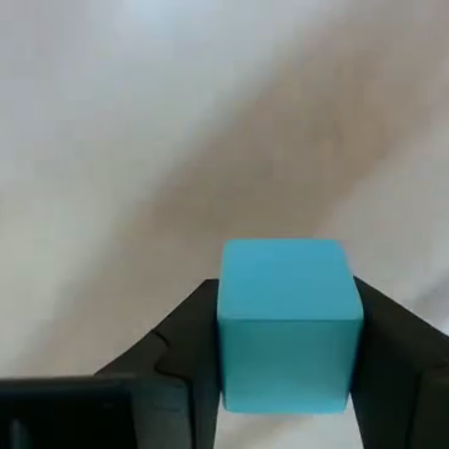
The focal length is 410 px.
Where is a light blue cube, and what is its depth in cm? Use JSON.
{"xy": [286, 326], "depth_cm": 8.0}
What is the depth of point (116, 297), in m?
0.14
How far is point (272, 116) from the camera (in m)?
0.11
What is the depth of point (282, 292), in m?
0.09
